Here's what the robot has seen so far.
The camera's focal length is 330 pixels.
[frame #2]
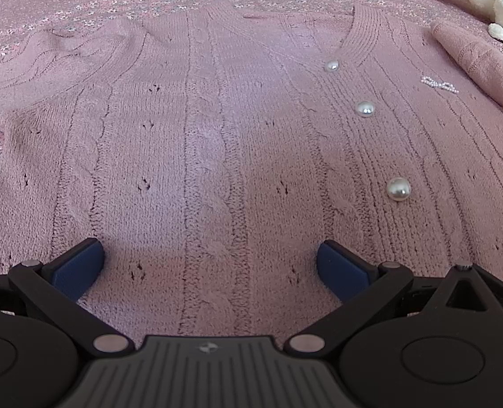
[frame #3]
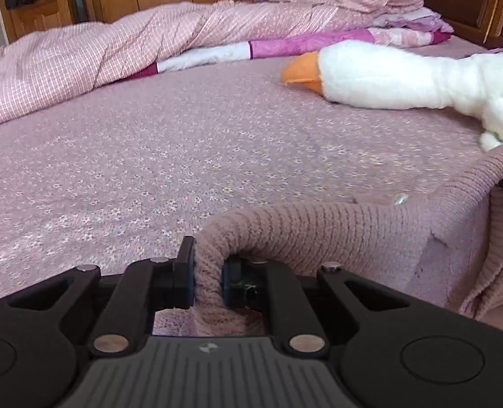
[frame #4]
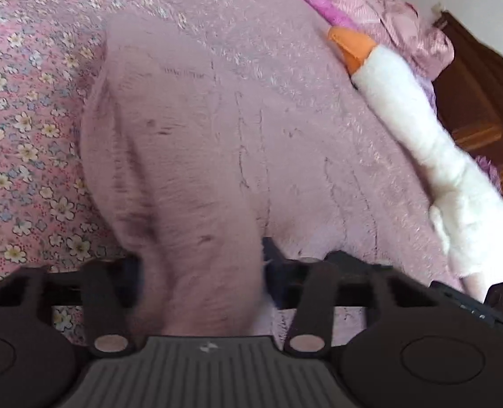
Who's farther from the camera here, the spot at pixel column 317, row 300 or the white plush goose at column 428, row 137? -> The white plush goose at column 428, row 137.
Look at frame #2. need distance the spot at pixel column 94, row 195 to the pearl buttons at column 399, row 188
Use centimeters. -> Roughly 16.2 centimeters.
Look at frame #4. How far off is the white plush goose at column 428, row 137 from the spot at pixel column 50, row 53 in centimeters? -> Roughly 66.1 centimeters.
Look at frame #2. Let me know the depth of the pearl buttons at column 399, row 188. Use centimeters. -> Roughly 16.8 centimeters.
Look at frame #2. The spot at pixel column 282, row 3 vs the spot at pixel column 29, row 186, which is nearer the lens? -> The spot at pixel column 29, row 186.
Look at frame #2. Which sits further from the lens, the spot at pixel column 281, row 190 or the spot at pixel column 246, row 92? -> The spot at pixel column 246, row 92.
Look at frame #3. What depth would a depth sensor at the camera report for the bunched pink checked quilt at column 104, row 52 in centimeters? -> Roughly 79.4 centimeters.
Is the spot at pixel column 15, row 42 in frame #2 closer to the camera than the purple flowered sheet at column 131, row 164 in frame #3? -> Yes.
